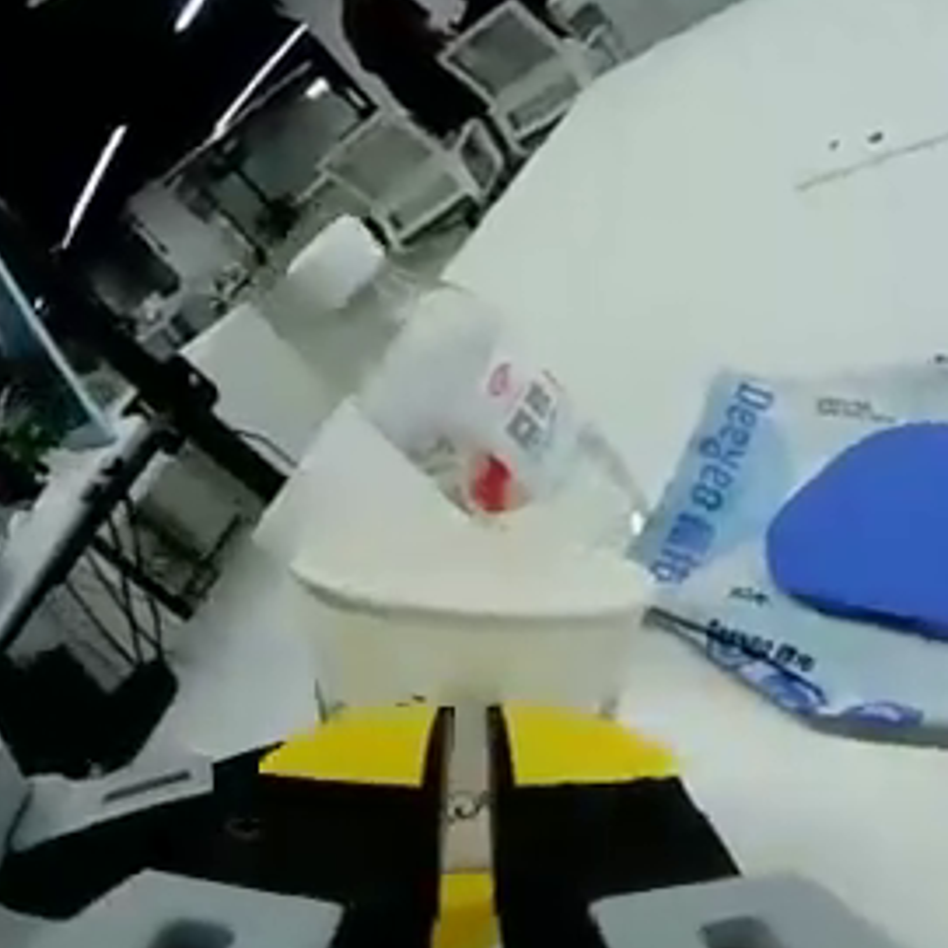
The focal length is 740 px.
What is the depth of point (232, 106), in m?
4.932
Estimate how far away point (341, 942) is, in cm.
5.0
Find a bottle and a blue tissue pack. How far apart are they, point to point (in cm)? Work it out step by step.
Bottle: at (421, 351), depth ~ 24.4 cm
Blue tissue pack: at (851, 666), depth ~ 18.4 cm
Difference in the image plane ~ 15.8 cm
Depth difference = 24.4 - 18.4 = 6.0 cm
Total distance = sqrt(difference in the image plane**2 + depth difference**2) = sqrt(15.8**2 + 6.0**2) = 16.9 cm
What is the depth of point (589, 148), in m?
0.814
